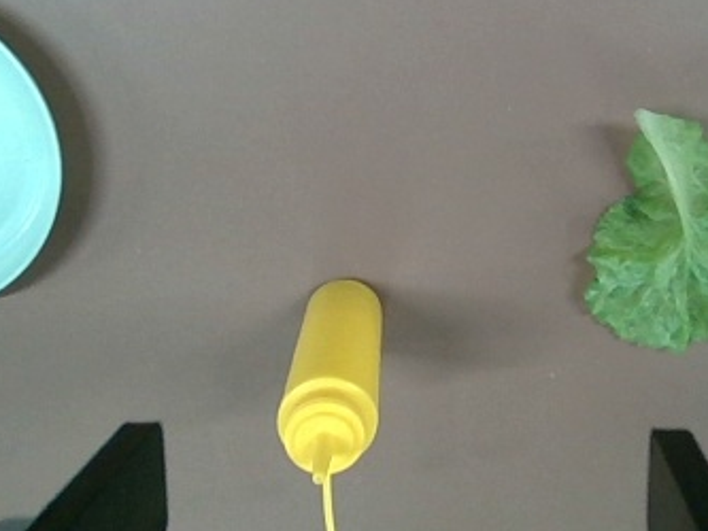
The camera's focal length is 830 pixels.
If the camera image were flipped horizontally, on which side of the green lettuce leaf would the yellow squeeze bottle at (332, 368) appear, left or right?
A) right B) left
A) right
If the robot turned its wrist camera as little as possible so that the green lettuce leaf just slipped out of view, would it turn left or right?
A) right B) left
B) left
Which direction in the picture, right or left, would the yellow squeeze bottle at (332, 368) travel if it were pushed directly toward the gripper?
A) right B) left
A) right
